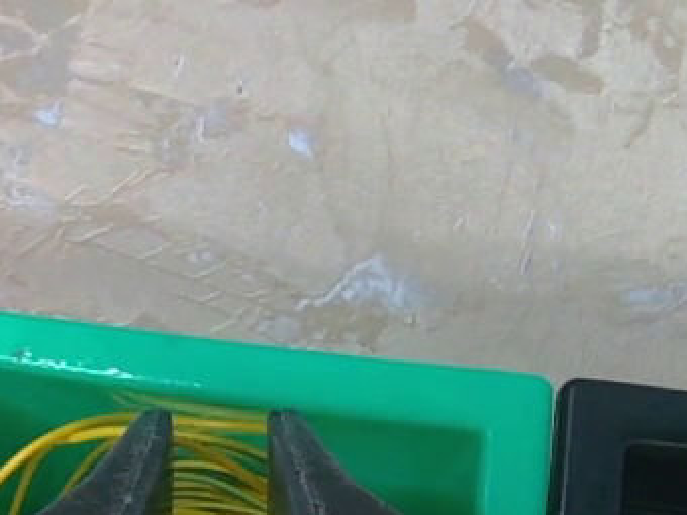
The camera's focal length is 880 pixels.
Query: From where the camera is, is pixel column 487, row 316 the more distant one compared to pixel column 229, row 3? Yes or no?
Result: no
Query: Pixel column 589, row 209 is less than 5 in from camera, true? Yes or no?
Result: no
Query: Pixel column 657, row 180 is how far from the camera (inches)?
Result: about 9.4 in
